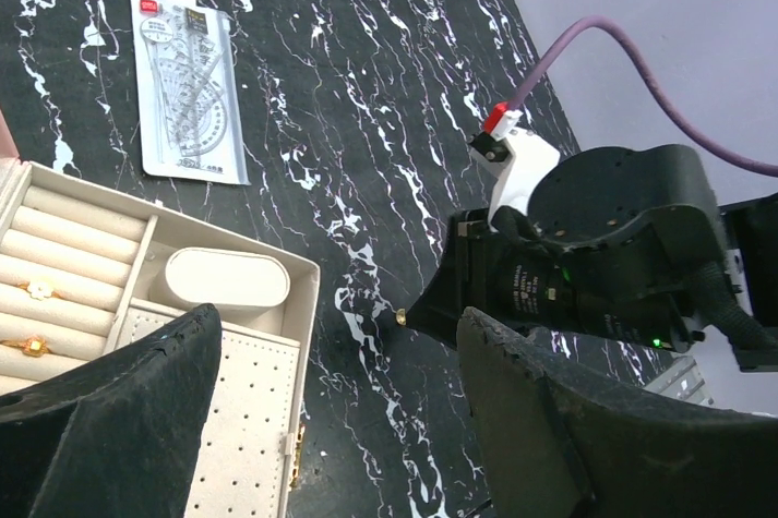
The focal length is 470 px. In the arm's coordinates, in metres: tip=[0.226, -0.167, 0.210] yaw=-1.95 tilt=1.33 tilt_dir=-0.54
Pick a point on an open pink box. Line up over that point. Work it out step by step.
Open pink box: at (312, 289)
Spot straight below the gripper: (172, 389)
Offset right in the image ≈ 0.054 m
Offset up in the image ≈ 0.055 m
Image right, in the arm's axes = (cos(yaw), sin(yaw)) = (cos(-1.95), sin(-1.95)) = (-0.370, -0.929)
Image up, in the arm's axes = (-sin(yaw), cos(yaw)) = (0.929, -0.370)
Move = offset right × image right + offset up × image up = 0.054 × (-0.370, -0.929) + 0.055 × (0.929, -0.370) = (0.031, -0.071) m
New position = tip + move = (0.226, -0.167) + (0.031, -0.071) = (0.257, -0.238) m
Length of the move = √(0.031² + (-0.071)²) = 0.077 m
Lined up already (within 0.02 m)? 0.077 ≥ 0.02, so no
